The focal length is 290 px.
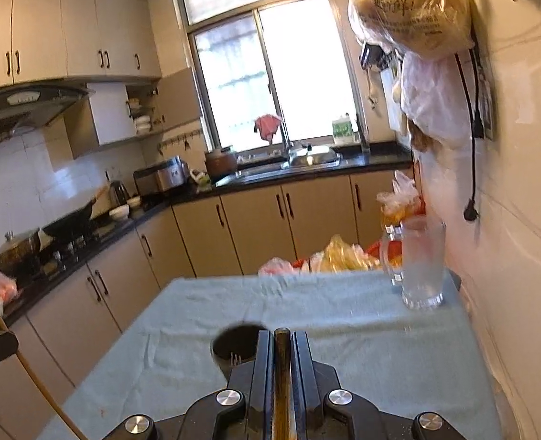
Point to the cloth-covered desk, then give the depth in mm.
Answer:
(354,354), 402 mm

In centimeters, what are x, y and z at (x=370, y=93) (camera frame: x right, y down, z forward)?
(62.4, -82.4, 168.1)

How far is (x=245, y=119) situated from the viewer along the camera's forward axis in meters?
2.162

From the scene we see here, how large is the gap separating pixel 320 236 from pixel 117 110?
1538 mm

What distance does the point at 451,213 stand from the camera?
801mm

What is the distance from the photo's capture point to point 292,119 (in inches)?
80.58

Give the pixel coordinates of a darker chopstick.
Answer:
(281, 435)

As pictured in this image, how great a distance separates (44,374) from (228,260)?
126.7 centimetres

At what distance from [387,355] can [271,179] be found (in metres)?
1.266

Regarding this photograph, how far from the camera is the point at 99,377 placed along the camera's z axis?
443mm

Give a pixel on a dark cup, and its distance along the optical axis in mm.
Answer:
(235,349), 354 mm

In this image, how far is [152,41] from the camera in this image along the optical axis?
1.910 m

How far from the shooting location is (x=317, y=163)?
164.9 centimetres

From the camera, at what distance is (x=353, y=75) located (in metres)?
1.762

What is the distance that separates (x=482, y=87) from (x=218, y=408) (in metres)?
0.636

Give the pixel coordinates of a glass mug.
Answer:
(421,263)

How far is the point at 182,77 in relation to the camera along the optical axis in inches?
78.94

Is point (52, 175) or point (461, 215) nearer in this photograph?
point (461, 215)

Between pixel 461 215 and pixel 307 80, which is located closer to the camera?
pixel 461 215

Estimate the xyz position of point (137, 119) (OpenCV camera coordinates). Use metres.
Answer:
(-0.997, -0.791, 1.977)

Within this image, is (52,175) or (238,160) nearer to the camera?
(52,175)
